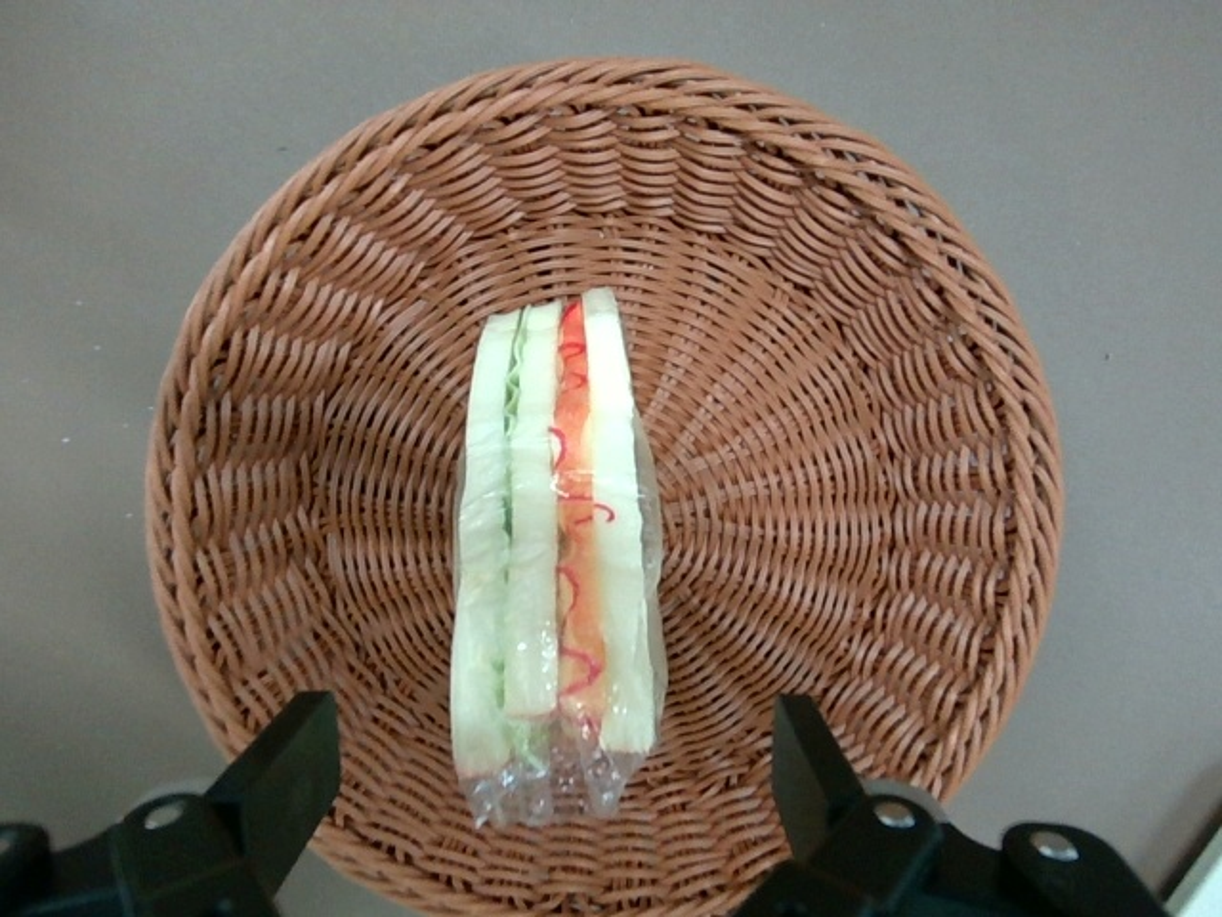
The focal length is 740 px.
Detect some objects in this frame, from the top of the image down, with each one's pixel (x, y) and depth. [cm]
- brown wicker basket: [848, 411]; 27.1 cm
- wrapped sandwich: [558, 677]; 17.1 cm

